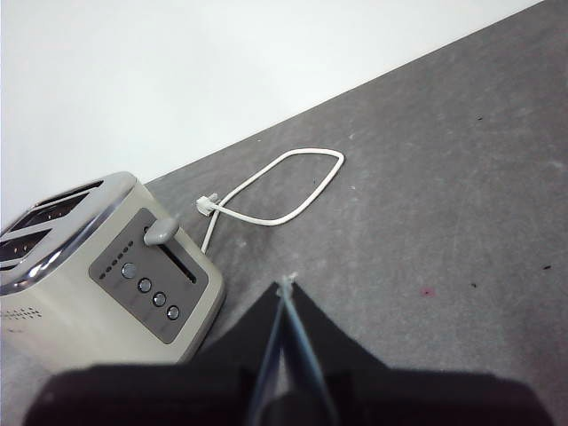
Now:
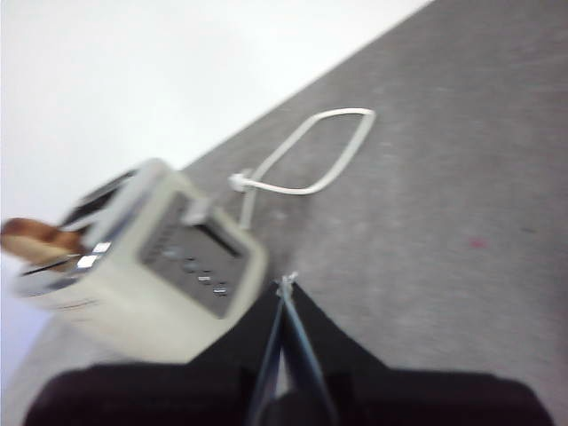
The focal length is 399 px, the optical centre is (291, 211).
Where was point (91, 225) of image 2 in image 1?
[45, 232]
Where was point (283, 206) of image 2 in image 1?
[245, 235]
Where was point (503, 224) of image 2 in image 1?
[452, 277]
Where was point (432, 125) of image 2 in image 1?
[397, 176]
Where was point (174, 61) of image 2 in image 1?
[156, 79]
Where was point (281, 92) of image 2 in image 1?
[258, 124]
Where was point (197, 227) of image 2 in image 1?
[159, 246]
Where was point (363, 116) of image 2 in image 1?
[334, 158]
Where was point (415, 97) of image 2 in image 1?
[384, 147]
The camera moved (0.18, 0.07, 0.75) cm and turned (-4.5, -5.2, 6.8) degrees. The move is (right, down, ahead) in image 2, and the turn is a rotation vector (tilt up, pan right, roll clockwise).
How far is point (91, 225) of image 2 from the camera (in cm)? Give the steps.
In image 1: (45, 232)
Lens distortion: small
Without the rotation = (45, 232) rotated by (4.5, 5.2, -6.8) degrees = (95, 226)
Disparity in x = 95 - 91 = 4 px, too small to triangulate
Depth ≈ 37.3 cm
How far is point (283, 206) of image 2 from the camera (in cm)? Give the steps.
In image 1: (245, 235)
Lens distortion: small
Without the rotation = (245, 235) rotated by (4.5, 5.2, -6.8) degrees = (283, 207)
Disparity in y = 207 - 206 = 1 px, too small to triangulate
Depth ≈ 55.1 cm
